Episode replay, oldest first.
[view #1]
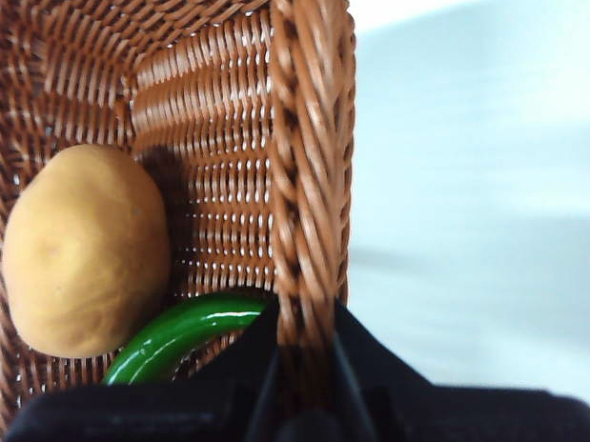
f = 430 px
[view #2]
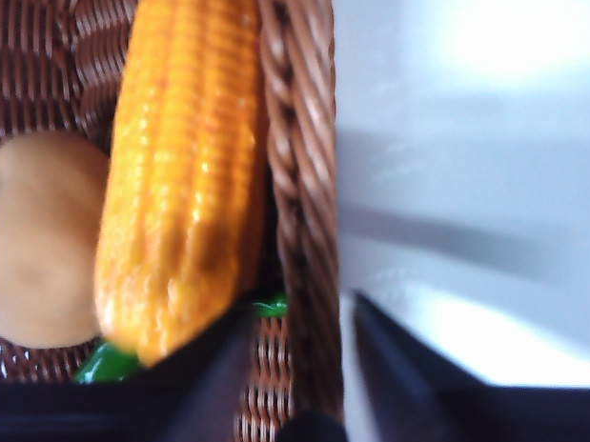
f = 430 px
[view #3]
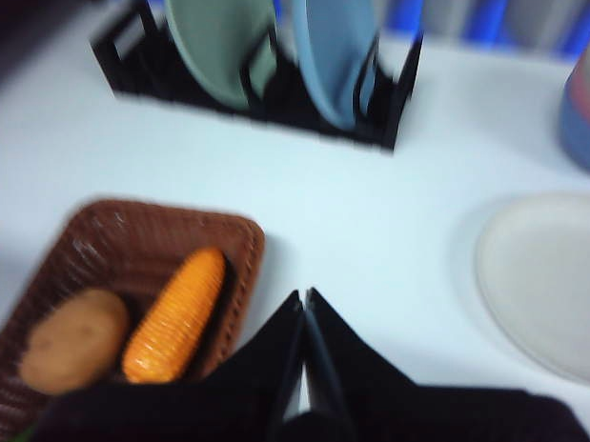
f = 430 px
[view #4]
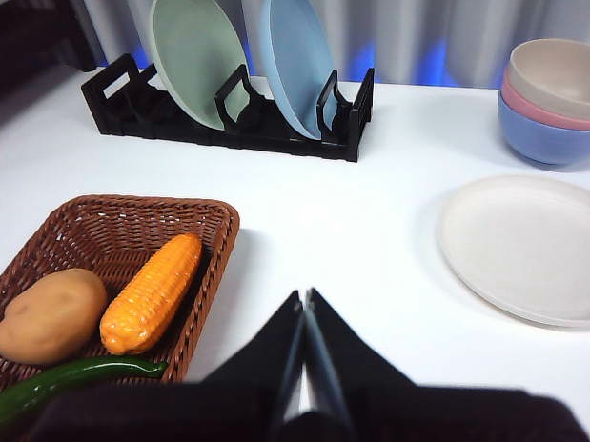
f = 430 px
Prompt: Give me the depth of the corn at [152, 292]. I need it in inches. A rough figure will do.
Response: Somewhere near 14 inches.

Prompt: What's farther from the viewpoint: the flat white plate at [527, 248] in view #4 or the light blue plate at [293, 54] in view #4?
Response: The farther one is the light blue plate.

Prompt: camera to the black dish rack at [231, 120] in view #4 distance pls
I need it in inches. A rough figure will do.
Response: Estimated at 24 inches.

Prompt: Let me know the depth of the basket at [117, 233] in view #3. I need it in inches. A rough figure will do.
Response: Approximately 17 inches.

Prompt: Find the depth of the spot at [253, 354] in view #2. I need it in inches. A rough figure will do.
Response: About 4 inches from the camera.

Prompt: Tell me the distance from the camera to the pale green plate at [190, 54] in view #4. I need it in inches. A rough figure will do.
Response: The depth is 24 inches.

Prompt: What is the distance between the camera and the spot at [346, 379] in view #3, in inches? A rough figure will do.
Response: Estimated at 3 inches.

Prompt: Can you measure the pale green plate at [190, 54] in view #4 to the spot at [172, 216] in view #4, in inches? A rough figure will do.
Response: Roughly 11 inches.

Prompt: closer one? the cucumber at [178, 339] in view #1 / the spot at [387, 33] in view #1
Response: The nearer one is the cucumber at [178, 339] in view #1.

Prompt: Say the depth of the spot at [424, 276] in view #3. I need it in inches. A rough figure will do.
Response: It's about 17 inches away.

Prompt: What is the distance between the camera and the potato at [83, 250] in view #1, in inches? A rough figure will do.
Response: I'd estimate 7 inches.

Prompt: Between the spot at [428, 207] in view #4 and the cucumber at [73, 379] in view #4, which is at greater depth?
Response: It's the spot at [428, 207] in view #4.

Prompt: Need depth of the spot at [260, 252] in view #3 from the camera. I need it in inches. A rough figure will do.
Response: Close to 15 inches.

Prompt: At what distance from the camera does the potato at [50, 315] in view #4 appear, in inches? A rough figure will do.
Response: 13 inches from the camera.

